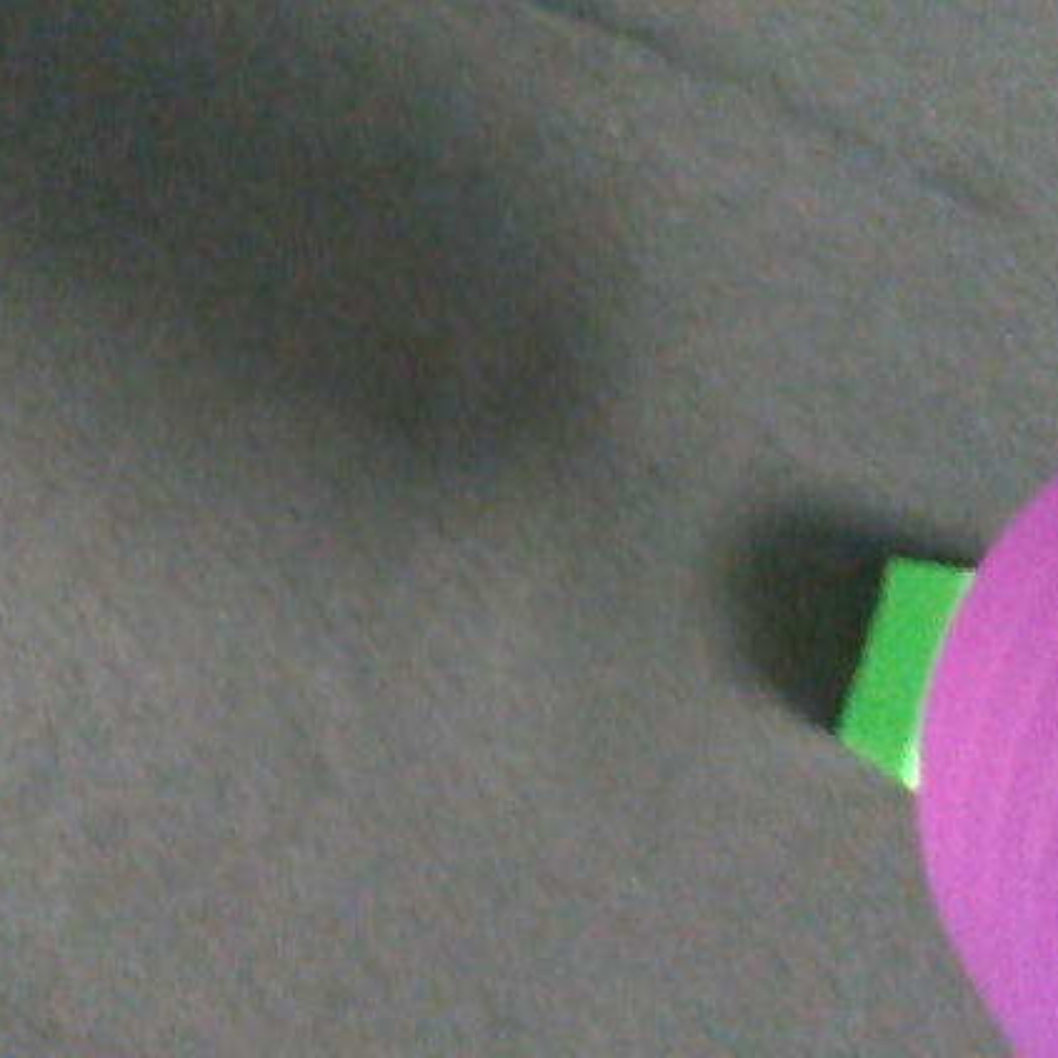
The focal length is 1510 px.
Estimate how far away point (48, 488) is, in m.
0.25
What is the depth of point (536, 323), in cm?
24.7
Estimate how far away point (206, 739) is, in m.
0.25
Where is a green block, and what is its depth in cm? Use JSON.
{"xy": [881, 721], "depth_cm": 22.5}
